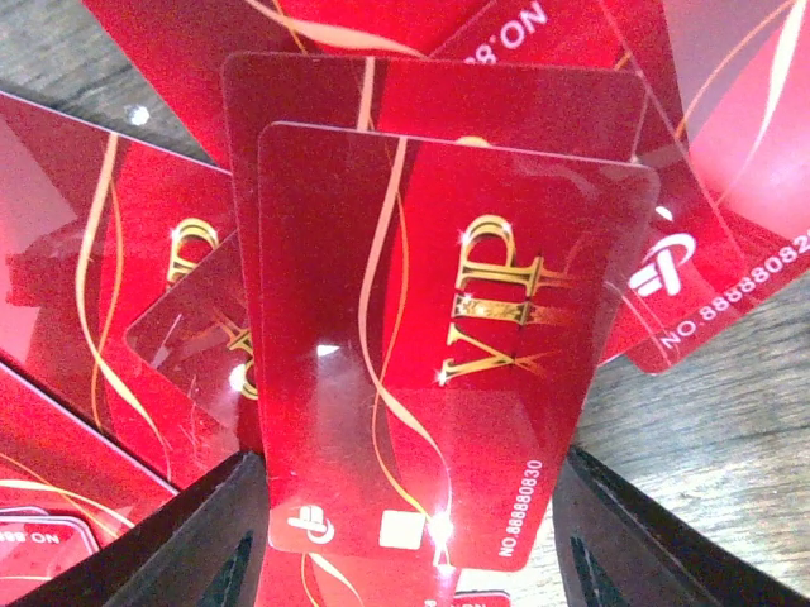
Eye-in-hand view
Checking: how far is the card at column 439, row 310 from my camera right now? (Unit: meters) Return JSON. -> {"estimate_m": 0.077}
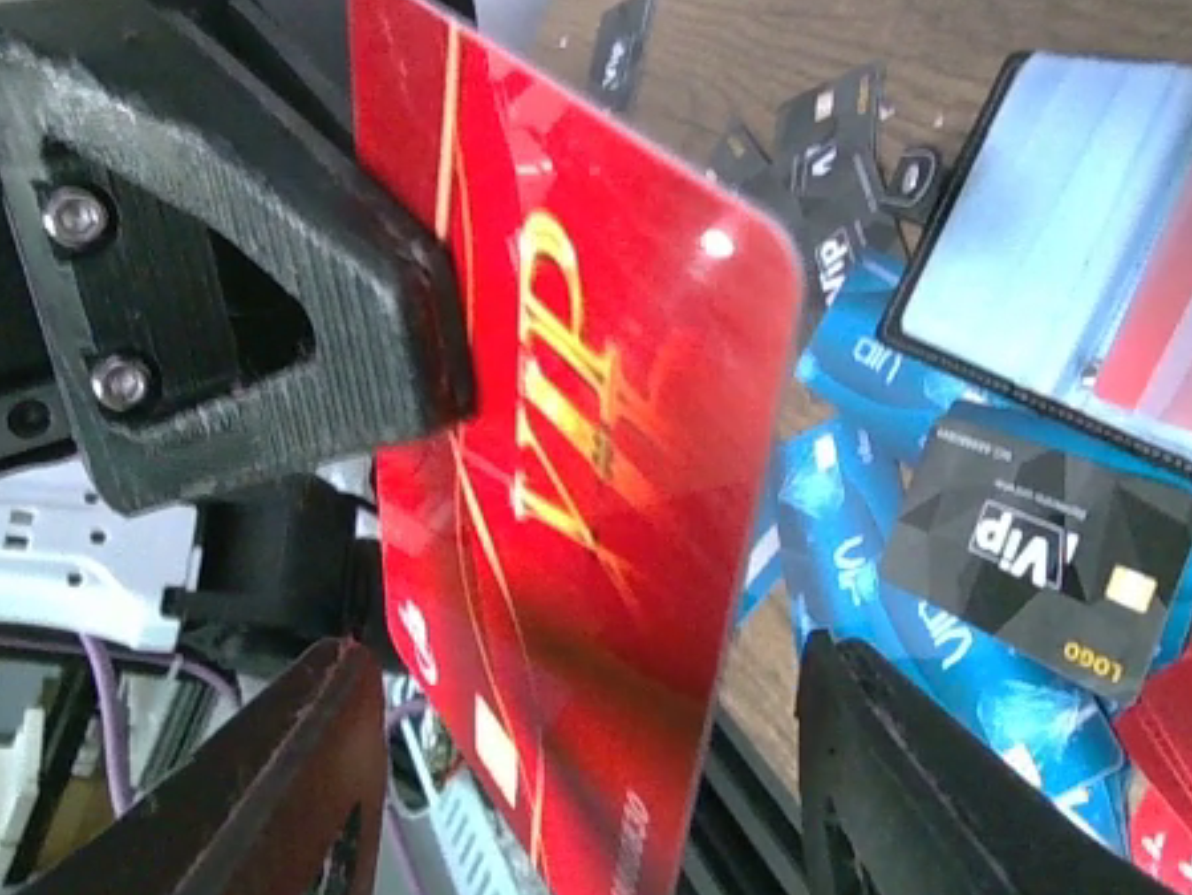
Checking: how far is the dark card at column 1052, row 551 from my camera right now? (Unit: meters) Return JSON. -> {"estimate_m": 0.275}
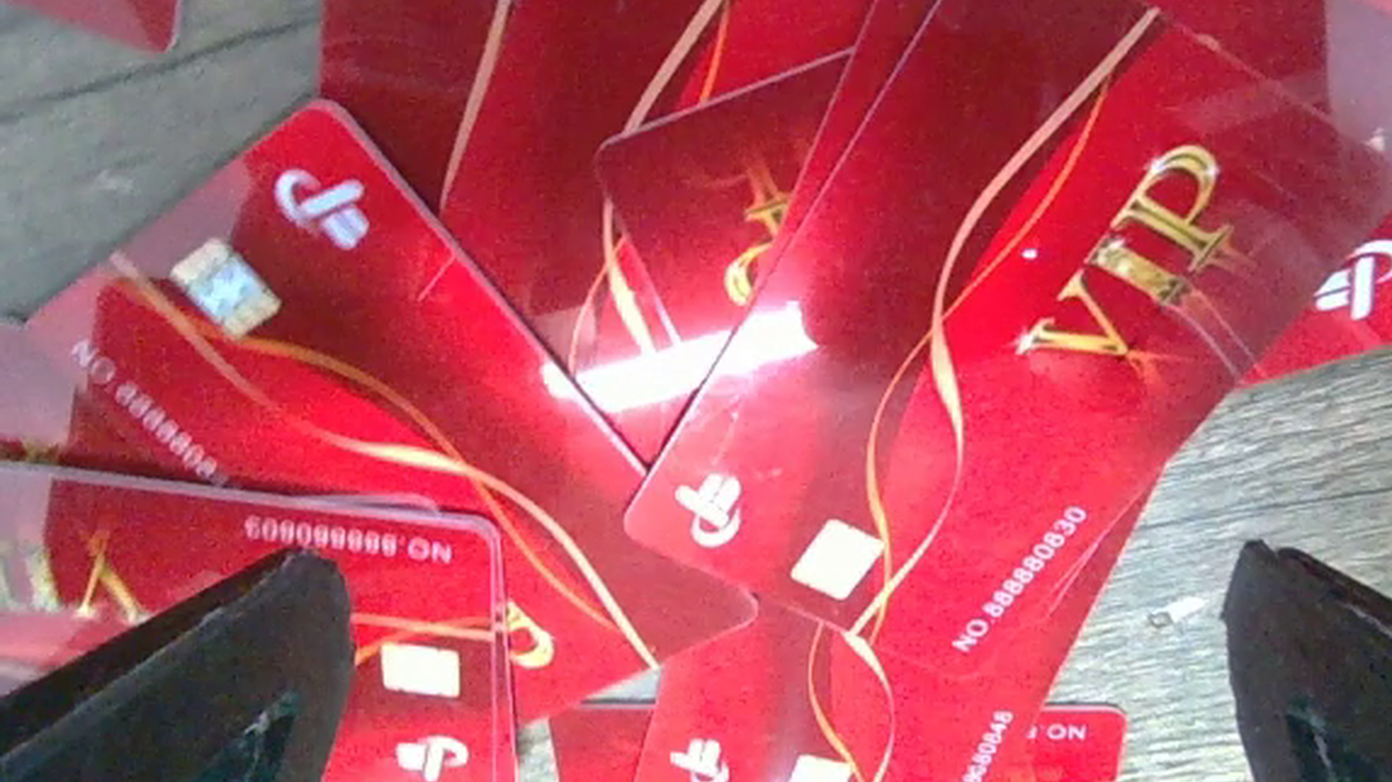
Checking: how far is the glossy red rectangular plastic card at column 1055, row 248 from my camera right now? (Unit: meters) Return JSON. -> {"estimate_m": 0.105}
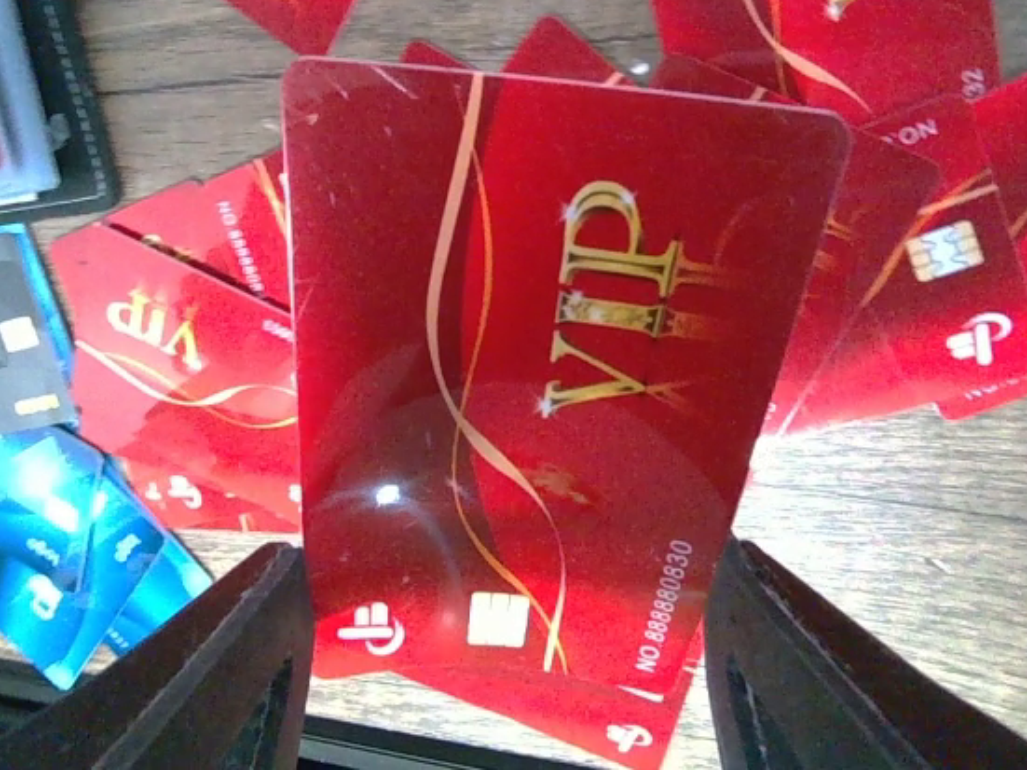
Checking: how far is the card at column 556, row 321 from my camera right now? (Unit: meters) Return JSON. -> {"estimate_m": 0.075}
